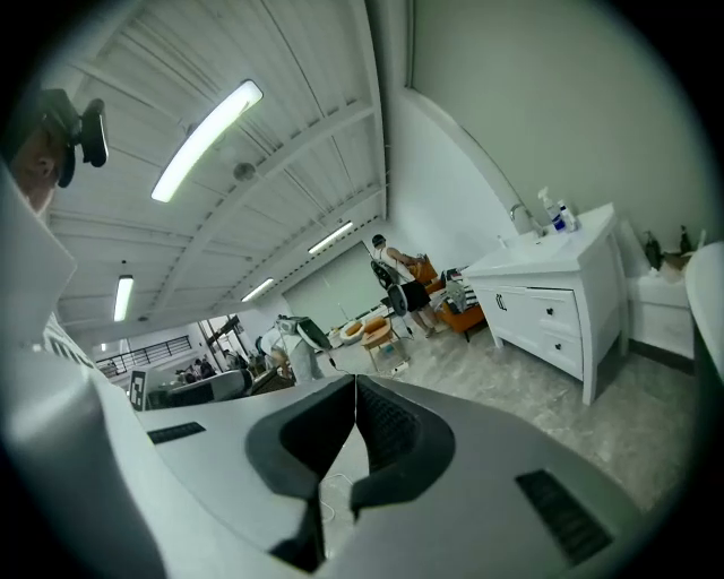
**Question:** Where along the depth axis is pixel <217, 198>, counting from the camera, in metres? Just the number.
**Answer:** 1.574

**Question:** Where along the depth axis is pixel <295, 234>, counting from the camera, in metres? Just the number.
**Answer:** 3.603

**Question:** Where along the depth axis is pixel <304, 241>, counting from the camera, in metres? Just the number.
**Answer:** 3.648

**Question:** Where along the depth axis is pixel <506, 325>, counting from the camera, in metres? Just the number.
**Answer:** 1.009

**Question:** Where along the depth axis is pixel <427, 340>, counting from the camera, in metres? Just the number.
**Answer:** 2.348

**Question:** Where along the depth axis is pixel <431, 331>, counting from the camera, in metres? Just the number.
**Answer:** 2.431

